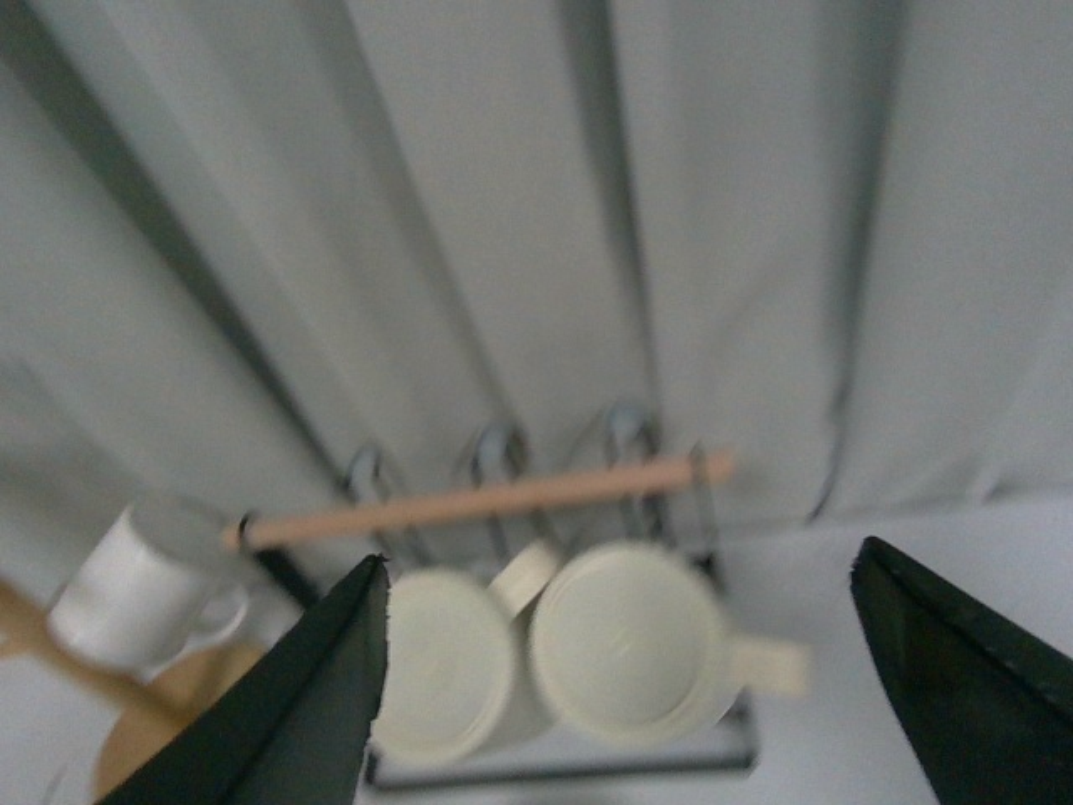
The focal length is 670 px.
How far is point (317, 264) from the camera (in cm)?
27.2
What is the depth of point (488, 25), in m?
0.203
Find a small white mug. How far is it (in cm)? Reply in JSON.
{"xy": [639, 658], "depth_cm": 23.1}
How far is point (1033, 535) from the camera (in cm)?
36.5
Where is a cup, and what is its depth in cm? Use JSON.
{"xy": [143, 596], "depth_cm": 32.9}
